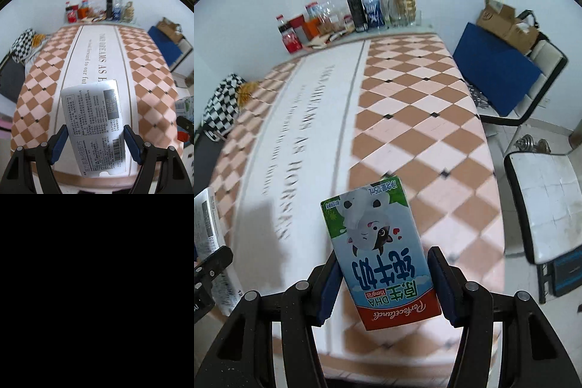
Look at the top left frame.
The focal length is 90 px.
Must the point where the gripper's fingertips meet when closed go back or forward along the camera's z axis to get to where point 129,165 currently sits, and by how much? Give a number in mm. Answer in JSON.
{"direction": "forward", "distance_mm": 98}

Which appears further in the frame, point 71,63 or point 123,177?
point 71,63

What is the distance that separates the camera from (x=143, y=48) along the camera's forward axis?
0.493 m

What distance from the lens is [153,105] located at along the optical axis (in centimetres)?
31.7

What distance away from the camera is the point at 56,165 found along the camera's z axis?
22.5 cm

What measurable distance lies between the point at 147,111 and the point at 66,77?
35.2 cm

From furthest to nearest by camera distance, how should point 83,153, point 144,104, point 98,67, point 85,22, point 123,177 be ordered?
1. point 85,22
2. point 98,67
3. point 144,104
4. point 123,177
5. point 83,153

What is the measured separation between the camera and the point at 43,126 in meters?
0.285

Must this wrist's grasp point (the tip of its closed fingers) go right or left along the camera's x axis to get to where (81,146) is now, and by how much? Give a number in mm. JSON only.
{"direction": "left", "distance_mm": 23}

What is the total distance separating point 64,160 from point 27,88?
0.370m

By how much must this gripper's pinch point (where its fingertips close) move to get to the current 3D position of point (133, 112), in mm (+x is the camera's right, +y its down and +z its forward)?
(128, 15, 178)

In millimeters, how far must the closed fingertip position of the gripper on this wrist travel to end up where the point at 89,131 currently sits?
15

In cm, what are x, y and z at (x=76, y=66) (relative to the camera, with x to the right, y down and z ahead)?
(-9.6, -14.1, 40.4)

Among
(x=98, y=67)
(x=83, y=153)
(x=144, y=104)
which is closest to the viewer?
(x=83, y=153)

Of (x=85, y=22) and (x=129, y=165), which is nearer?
(x=129, y=165)

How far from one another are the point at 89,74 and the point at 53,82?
0.522 feet

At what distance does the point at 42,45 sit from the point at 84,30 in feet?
1.790

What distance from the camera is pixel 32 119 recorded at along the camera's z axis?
0.965 feet

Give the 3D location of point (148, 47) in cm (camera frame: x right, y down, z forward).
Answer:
(35.9, -35.1, 50.5)

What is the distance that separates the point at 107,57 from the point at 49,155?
45.4 centimetres

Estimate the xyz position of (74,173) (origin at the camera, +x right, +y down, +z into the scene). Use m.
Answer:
(-0.074, 0.246, 0.217)

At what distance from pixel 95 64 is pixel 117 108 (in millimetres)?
326

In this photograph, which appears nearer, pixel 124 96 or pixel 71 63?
pixel 124 96

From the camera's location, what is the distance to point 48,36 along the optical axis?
830 mm

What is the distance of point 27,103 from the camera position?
12.82 inches

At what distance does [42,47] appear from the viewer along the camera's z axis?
2.609 feet

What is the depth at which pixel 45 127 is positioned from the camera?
0.931ft
